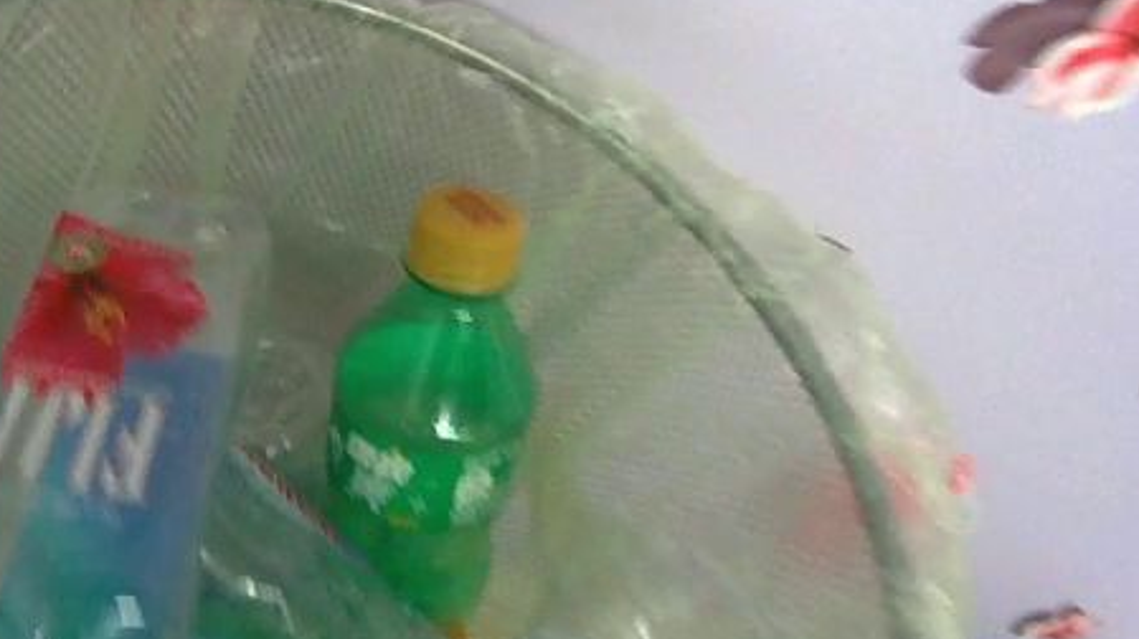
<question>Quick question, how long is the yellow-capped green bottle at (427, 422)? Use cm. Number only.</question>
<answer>12.2</answer>
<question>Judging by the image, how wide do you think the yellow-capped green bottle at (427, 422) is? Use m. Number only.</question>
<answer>0.059</answer>
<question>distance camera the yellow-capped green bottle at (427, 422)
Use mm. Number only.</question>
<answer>280</answer>
